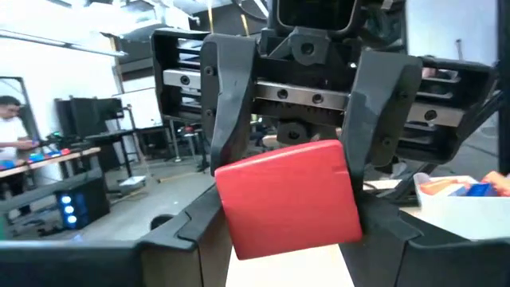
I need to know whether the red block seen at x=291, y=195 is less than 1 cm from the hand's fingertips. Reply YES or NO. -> NO
